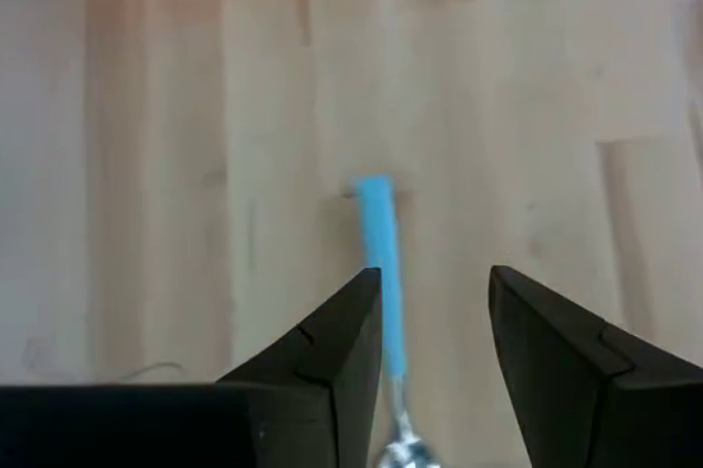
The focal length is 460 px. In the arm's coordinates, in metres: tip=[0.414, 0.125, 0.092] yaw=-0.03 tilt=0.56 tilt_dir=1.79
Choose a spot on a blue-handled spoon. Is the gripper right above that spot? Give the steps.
Blue-handled spoon: pixel (377, 239)
Going straight down, the gripper lands at: (464, 297)
Gap right in the picture ~ -0.042 m
Gap up in the picture ~ 0.027 m
Picture right, in the arm's axes = (cos(yaw), sin(yaw)) = (cos(-0.03), sin(-0.03)) = (1.000, -0.030)
Picture up, in the arm's axes = (-sin(yaw), cos(yaw)) = (0.030, 1.000)
Move = gap right * picture right + gap up * picture up = -0.042 * (1.000, -0.030) + 0.027 * (0.030, 1.000) = (-0.041, 0.028) m
New position = tip + move = (0.414, 0.125) + (-0.041, 0.028) = (0.373, 0.153) m
Distance to move = sqrt((-0.041)**2 + 0.028**2) = 0.050 m
Lined up (within 0.02 m)? 0.050 >= 0.02, so no
